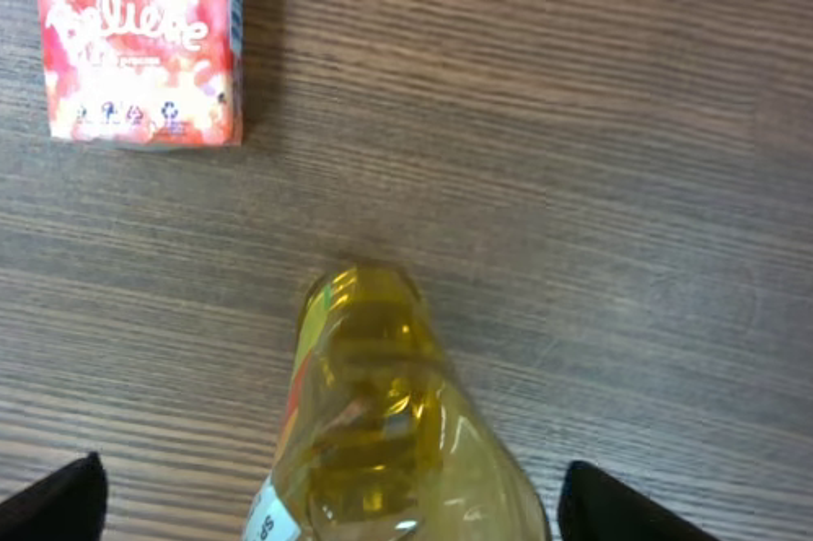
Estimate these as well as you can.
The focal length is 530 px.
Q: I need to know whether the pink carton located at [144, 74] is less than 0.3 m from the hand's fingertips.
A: Yes.
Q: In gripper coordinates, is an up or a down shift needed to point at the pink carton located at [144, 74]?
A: Up.
